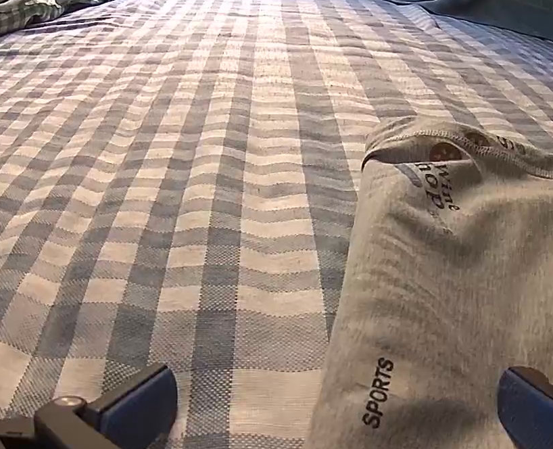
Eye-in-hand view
Camera-to-surface at (394, 245) range? No need to be exact.

18 centimetres

What's the z-distance of the surface at (163, 225) from the camera? No need to be exact.

23 centimetres

Which has the larger depth value, the surface at (538, 312) or the surface at (374, 195)?

The surface at (374, 195)

In this picture, how far from the camera is the surface at (107, 98)? No need to be exact.

37 centimetres

Is the surface at (57, 360) more distant from the camera than 6 centimetres? Yes or no?

Yes

Depth estimate for the surface at (182, 379), please. No need to be exact.

15 centimetres

